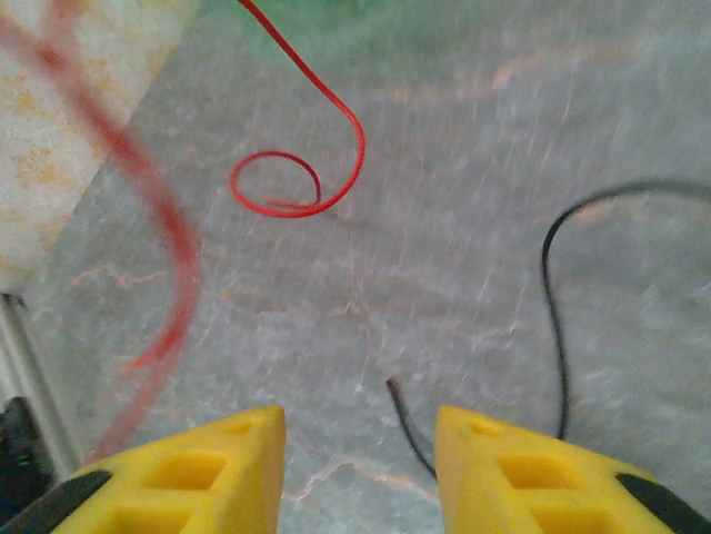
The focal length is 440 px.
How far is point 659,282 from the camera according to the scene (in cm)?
20.2

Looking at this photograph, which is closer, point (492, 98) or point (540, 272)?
point (540, 272)

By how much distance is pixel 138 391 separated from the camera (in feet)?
1.22

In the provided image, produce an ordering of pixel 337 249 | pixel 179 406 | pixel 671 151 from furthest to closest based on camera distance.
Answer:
pixel 179 406
pixel 337 249
pixel 671 151

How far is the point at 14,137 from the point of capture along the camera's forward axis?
1.771 feet

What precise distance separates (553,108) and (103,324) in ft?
1.44

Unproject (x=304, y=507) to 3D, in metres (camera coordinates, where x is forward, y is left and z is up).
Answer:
(0.257, 0.033, -0.146)

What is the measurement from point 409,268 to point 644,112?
0.15m

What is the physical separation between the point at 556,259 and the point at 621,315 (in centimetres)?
4.1

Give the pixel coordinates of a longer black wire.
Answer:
(552,300)

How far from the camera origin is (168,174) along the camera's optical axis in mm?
457

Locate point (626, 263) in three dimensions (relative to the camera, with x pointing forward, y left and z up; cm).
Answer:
(21.2, -13.1, 0.0)

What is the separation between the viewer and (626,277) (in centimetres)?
21.0

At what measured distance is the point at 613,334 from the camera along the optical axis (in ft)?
0.67

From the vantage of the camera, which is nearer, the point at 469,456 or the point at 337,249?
the point at 469,456

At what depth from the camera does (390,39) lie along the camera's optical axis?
0.35 m

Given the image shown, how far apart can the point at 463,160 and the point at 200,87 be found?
0.34m

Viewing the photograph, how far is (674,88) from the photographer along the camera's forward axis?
22.5cm
